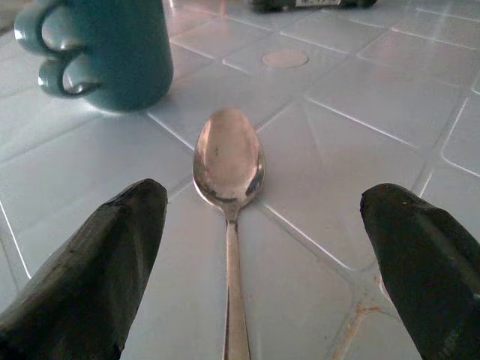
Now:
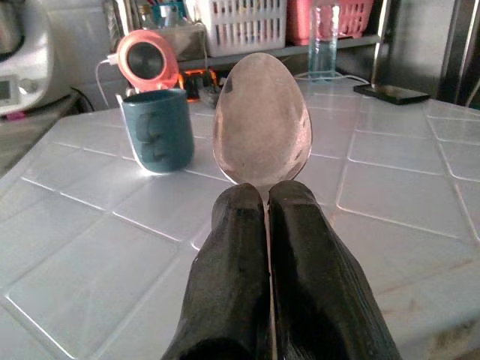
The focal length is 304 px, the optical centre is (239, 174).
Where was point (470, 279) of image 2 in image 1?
out of view
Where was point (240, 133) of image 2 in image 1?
moved
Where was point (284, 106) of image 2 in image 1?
moved
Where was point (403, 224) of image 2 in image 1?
out of view
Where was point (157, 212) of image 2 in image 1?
[45, 194]
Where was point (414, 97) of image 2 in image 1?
out of view
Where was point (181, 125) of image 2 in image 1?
[131, 34]
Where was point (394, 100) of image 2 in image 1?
out of view
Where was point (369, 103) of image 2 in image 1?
out of view
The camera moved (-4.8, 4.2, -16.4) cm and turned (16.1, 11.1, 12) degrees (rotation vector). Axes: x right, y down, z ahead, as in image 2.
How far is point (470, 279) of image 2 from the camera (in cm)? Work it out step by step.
Same point in image 1: out of view, so can't triangulate
Depth ≈ 19.3 cm
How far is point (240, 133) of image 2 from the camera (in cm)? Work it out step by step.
Same point in image 1: it moved, so can't triangulate
Depth ≈ 12.9 cm
